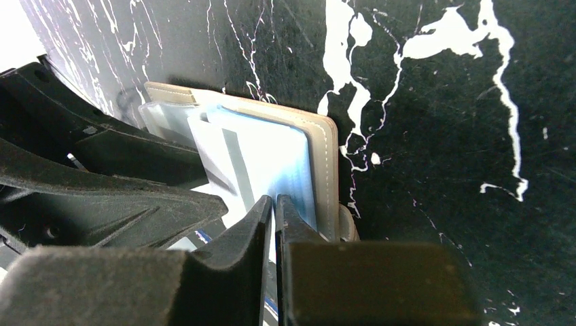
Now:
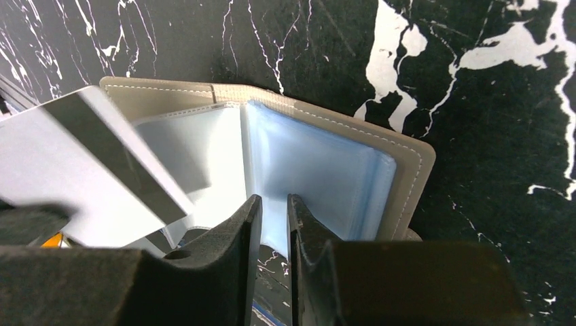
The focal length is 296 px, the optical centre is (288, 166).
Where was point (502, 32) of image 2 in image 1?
[438, 19]
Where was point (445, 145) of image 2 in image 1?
[400, 138]
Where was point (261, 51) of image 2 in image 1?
[238, 44]
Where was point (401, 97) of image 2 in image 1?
[355, 88]
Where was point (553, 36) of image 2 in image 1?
[484, 22]
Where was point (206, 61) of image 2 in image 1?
[198, 54]
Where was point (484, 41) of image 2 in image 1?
[422, 29]
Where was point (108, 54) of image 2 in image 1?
[128, 49]
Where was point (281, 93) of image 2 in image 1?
[258, 85]
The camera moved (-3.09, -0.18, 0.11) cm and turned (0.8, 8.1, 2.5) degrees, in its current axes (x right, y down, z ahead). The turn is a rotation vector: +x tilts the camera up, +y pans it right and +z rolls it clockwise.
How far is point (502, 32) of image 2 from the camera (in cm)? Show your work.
Same point in image 1: (438, 19)
Lens distortion: small
Without the rotation = (438, 19) rotated by (-0.8, -8.1, -2.5) degrees = (382, 27)
Disparity in x = 382 − 502 = -120 px
Pixels from centre = 382 − 288 = 94 px
Depth = (focal length × move right − pixels from centre × move ahead) / disparity = (296 × (-3.09) − 94 × 0.11) / (-120) = (-914.64 − 10.34) / (-120) = -924.98 / (-120) = 7.7 cm
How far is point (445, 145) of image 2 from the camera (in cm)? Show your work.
Same point in image 1: (400, 138)
Lens distortion: small
Without the rotation = (400, 138) rotated by (-0.8, -8.1, -2.5) degrees = (353, 139)
Disparity in x = 353 − 445 = -92 px
Pixels from centre = 353 − 288 = 65 px
Depth = (focal length × move right − pixels from centre × move ahead) / disparity = (296 × (-3.09) − 65 × 0.11) / (-92) = (-914.64 − 7.15) / (-92) = -921.79 / (-92) = 10.0 cm
